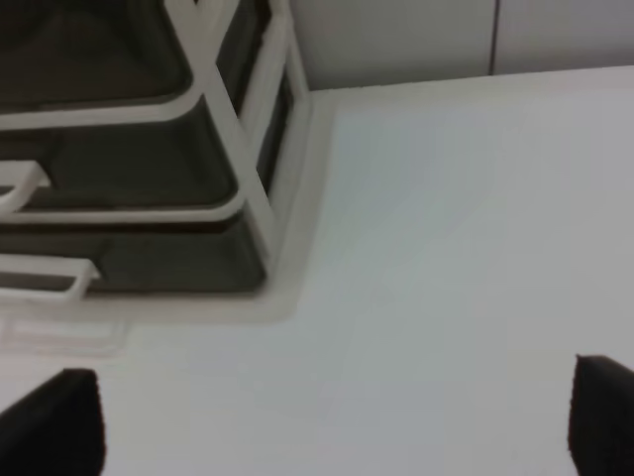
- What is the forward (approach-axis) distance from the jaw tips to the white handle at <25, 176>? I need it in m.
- 0.259 m
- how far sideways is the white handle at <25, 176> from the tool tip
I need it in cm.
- 17.2 cm left
